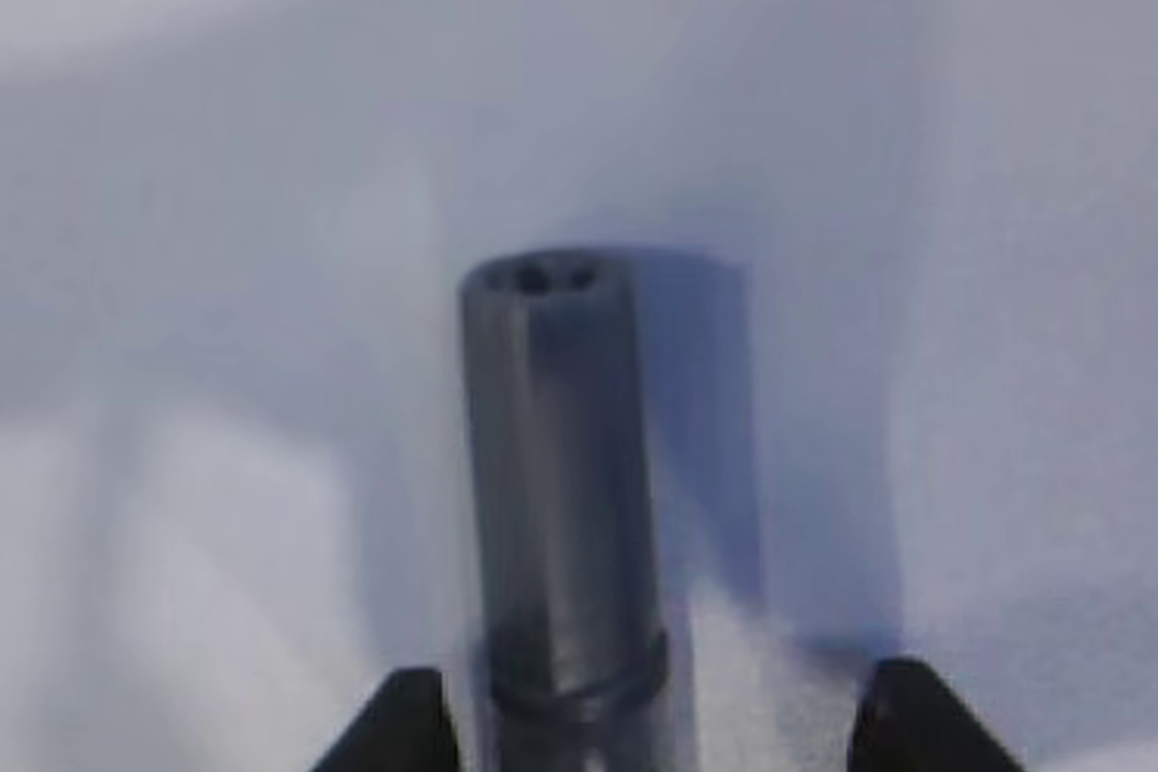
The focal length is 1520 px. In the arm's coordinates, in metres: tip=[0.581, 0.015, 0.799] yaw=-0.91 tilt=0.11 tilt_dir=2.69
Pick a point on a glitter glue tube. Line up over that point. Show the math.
Glitter glue tube: pixel (583, 764)
Where the gripper would land: (646, 710)
Error right in the picture ≈ -0.003 m
Error up in the picture ≈ 0.006 m, ignoring height (the point only appears below the landing spot because of the viewpoint)
Picture right, in the arm's axes = (cos(yaw), sin(yaw)) = (cos(-0.91), sin(-0.91)) = (0.614, -0.790)
Picture up, in the arm's axes = (-sin(yaw), cos(yaw)) = (0.790, 0.614)
Move = error right × picture right + error up × picture up = -0.003 × (0.614, -0.790) + 0.006 × (0.790, 0.614) = (0.003, 0.006) m
New position = tip + move = (0.581, 0.015) + (0.003, 0.006) = (0.584, 0.021) m
Length of the move = √(0.003² + 0.006²) = 0.007 m
Lined up to begin with (within 0.02 m)? 0.007 < 0.02, so yes
